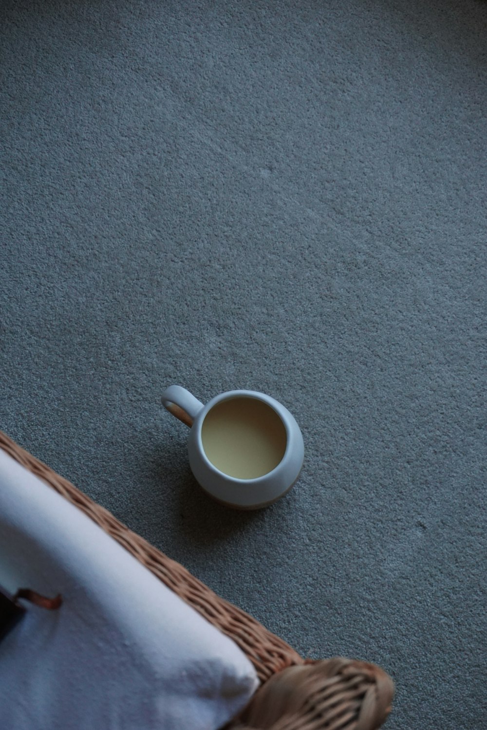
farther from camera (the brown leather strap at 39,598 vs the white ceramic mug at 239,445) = the white ceramic mug
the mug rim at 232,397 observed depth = 84 centimetres
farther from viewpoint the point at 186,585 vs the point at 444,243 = the point at 444,243
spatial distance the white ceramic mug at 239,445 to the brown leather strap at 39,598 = 24 centimetres
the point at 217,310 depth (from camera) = 96 centimetres
